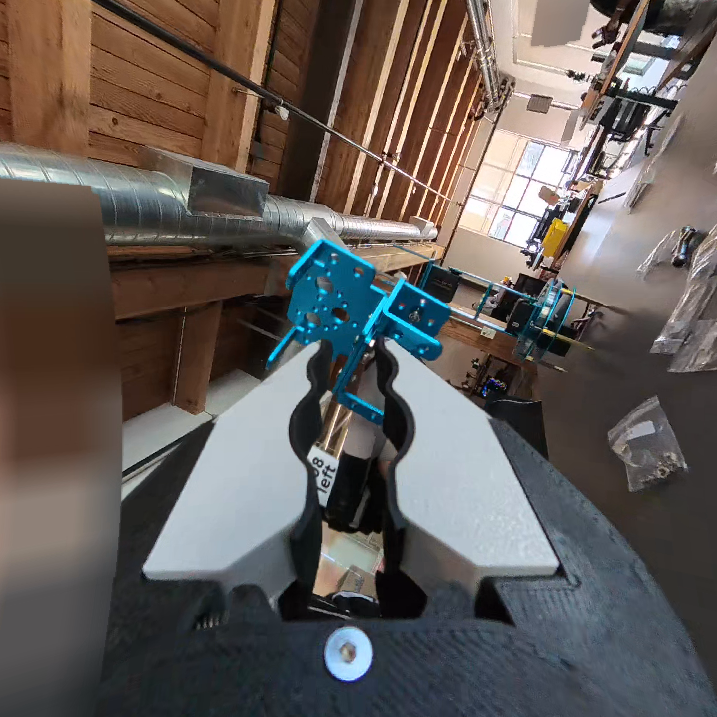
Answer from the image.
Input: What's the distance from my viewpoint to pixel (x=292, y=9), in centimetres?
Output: 321.8 centimetres
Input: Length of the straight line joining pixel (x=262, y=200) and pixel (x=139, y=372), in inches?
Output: 66.9 inches
